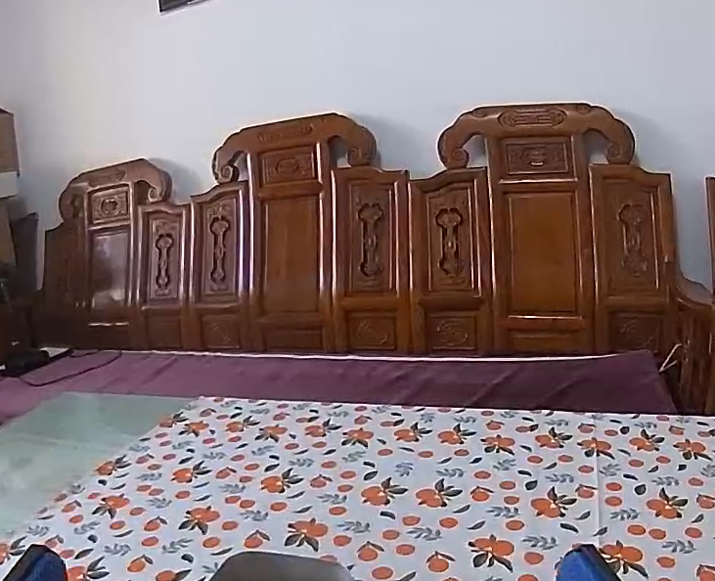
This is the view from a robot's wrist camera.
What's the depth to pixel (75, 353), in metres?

About 1.960 m.

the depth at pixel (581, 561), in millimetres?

103 mm.

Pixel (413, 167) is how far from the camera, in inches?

66.2 in or so.

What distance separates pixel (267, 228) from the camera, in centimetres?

It's about 178.1 cm away.

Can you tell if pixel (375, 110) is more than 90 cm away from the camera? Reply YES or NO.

YES

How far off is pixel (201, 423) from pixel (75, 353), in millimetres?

1230 mm or so.

